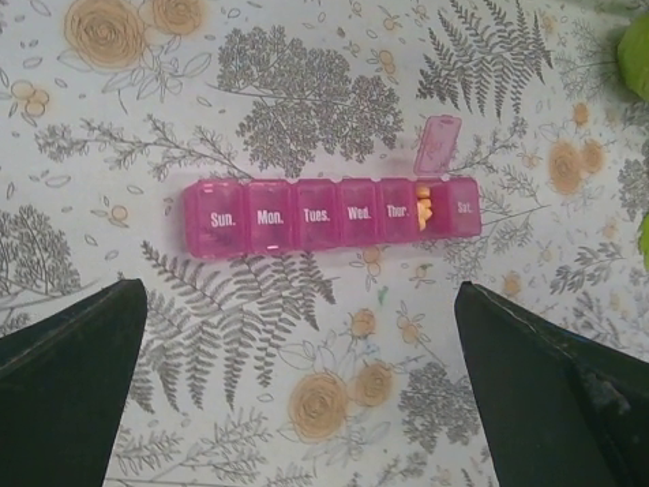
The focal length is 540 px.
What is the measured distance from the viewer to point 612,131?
0.49 meters

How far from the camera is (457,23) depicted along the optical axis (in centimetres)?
39.2

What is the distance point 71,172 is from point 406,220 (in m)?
0.19

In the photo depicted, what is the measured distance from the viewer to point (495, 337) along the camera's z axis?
0.401 ft

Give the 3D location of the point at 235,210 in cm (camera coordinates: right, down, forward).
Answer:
(-4.6, -1.7, 27.1)

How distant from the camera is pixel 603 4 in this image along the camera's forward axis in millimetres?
489

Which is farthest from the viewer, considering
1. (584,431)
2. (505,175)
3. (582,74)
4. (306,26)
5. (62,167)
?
(582,74)

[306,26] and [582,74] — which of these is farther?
[582,74]

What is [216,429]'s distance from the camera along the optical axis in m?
0.29

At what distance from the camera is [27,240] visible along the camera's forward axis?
0.24 metres

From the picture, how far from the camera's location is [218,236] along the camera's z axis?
10.56 inches

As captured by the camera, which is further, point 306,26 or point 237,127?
point 306,26

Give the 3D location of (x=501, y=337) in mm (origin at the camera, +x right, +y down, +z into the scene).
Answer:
(38, 20, 118)

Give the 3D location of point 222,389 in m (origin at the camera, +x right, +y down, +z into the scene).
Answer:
(-0.055, 0.079, 0.289)

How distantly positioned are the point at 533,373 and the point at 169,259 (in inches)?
8.36

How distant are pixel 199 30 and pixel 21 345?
0.783 feet

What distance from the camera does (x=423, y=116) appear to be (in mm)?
371

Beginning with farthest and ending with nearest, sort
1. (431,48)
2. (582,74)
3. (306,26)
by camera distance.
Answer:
(582,74), (431,48), (306,26)

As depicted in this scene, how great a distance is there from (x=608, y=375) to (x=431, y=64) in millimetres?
330

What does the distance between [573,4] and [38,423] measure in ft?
1.70

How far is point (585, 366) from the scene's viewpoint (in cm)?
8.8

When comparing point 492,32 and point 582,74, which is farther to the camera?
point 582,74

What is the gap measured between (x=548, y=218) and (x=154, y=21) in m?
0.33
